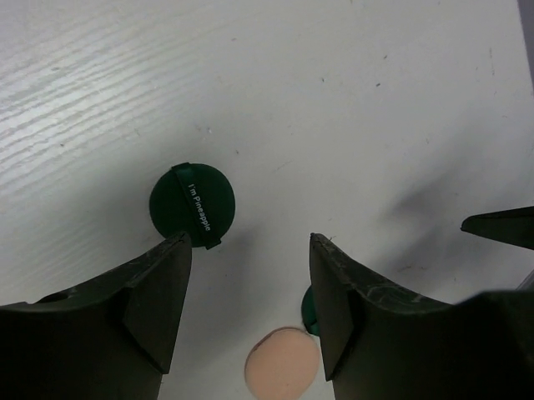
Which direction, left or right, must x grow across the image so that the green disc at [192, 199] gets a smaller x than the peach round disc at [282, 362]?
A: right
B: left
=> A
If the robot must leave behind whichever item appears nearer the top of the photo, which of the peach round disc at [282, 362] or the green disc at [192, 199] does it take?
A: the peach round disc
B: the green disc
=> A
